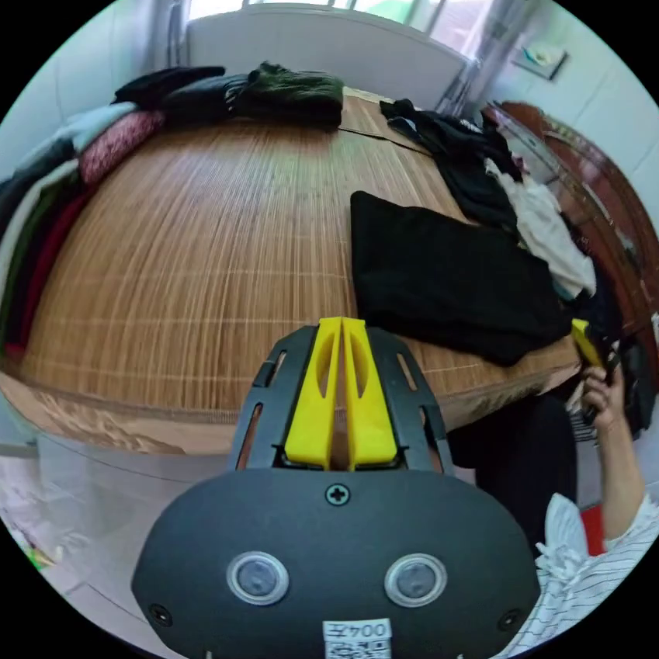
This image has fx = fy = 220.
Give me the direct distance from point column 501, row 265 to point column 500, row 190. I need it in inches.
They're about 15.3 in apart.

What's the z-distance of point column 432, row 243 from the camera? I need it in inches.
14.0 in or so.

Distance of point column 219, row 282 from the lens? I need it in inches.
It's roughly 10.5 in from the lens.

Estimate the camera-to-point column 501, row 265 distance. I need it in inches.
It's 15.4 in away.

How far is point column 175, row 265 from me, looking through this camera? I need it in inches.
Roughly 10.4 in from the viewpoint.

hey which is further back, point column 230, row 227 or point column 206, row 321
Point column 230, row 227 is more distant.

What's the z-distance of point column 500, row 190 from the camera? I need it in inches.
That's 19.9 in.

